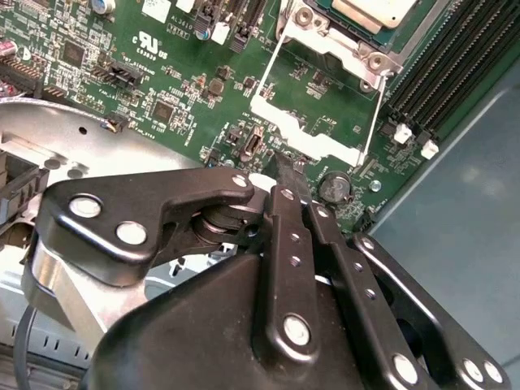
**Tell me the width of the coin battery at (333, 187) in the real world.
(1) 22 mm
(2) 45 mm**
1

